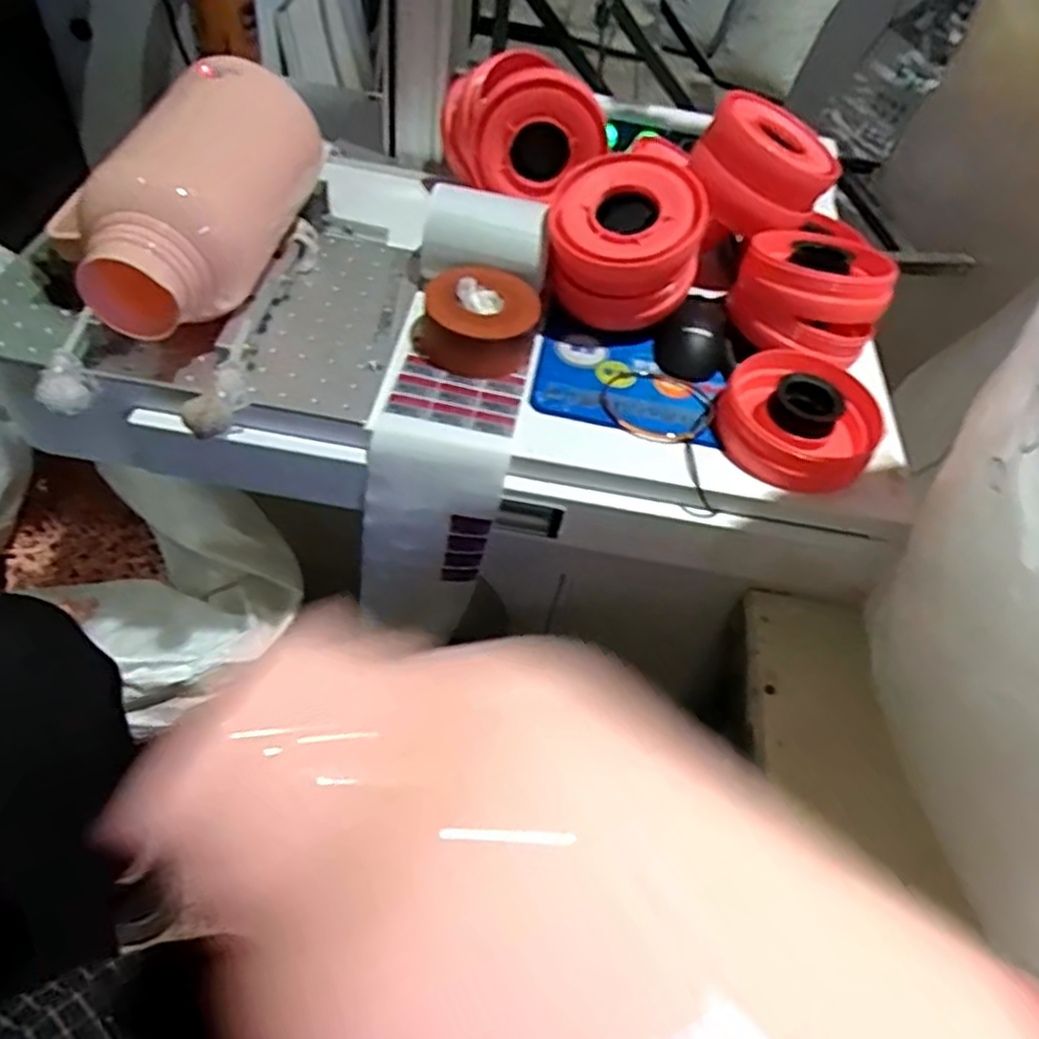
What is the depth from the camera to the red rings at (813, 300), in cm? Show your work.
Opposite edges: (737, 271), (887, 309)
Actual size parallel to the image plane ≈ 14.0 cm
Apparent size = √((887 − 737)² + (309 − 271)²) = 155 px
Focal length ≈ 760 px
Distance from the camera = focal length × actual size ÷ apparent size = 760 × 14.0 ÷ 155 = 68.6 cm
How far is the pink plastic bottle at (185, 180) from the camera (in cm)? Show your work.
Opposite edges: (299, 95), (97, 318)
Actual size parallel to the image plane ≈ 22.6 cm
Apparent size = √((299 − 97)² + (318 − 95)²) = 301 px
Distance from the camera = focal length × actual size ÷ apparent size = 760 × 22.6 ÷ 301 = 57.1 cm
